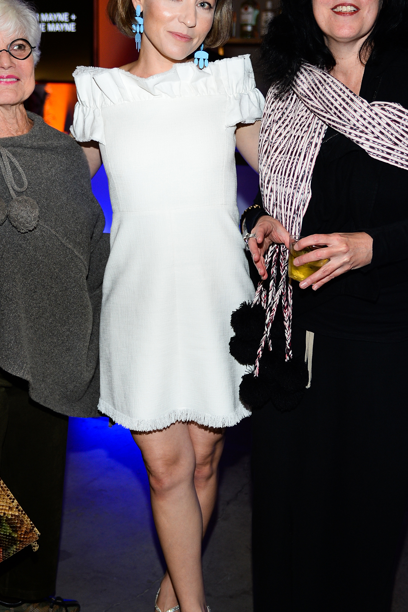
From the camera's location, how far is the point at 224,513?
287 cm

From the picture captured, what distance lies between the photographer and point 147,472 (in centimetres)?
201

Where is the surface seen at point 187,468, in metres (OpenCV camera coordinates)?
(-0.04, 0.40, 1.87)

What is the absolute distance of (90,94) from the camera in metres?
1.74

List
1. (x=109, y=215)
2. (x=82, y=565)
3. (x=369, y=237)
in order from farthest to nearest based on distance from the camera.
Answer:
(x=109, y=215)
(x=82, y=565)
(x=369, y=237)

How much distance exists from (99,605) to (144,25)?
5.63 ft

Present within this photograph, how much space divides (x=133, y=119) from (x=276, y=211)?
15.3 inches

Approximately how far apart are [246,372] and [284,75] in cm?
71

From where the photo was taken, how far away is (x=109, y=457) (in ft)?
11.0

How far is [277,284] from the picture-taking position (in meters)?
1.69

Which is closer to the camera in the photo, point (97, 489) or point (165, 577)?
point (165, 577)

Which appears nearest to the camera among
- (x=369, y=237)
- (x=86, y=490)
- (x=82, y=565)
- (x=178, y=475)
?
(x=369, y=237)

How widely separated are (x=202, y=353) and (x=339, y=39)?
78 centimetres

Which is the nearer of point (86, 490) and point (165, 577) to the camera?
point (165, 577)

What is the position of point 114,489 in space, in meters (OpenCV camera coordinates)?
(-0.37, 0.75, 3.07)

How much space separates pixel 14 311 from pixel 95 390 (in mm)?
337

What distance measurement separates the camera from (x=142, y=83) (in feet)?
5.55

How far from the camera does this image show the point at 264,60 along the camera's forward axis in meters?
1.81

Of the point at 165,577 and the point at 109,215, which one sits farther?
the point at 109,215

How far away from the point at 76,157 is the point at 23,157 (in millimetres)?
147

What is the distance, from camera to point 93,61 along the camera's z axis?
5.65 meters

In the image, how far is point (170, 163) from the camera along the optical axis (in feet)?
5.53

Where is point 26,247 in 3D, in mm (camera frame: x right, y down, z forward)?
(-415, -137, 1741)
